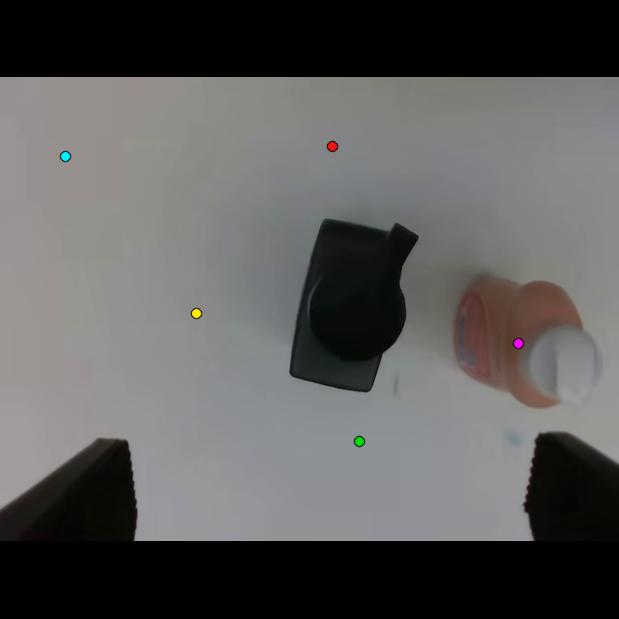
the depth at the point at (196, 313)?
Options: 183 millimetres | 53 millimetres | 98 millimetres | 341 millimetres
341 millimetres

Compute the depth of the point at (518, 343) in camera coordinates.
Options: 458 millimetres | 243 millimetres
243 millimetres

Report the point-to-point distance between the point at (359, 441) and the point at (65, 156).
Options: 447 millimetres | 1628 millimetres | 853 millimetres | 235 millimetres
235 millimetres

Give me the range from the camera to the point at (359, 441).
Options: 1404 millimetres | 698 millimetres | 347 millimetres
347 millimetres

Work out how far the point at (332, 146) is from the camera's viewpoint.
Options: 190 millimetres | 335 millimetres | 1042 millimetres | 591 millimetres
335 millimetres

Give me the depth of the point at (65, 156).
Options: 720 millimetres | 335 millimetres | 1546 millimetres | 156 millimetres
335 millimetres

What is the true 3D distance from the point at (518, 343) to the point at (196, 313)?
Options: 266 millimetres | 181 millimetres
181 millimetres

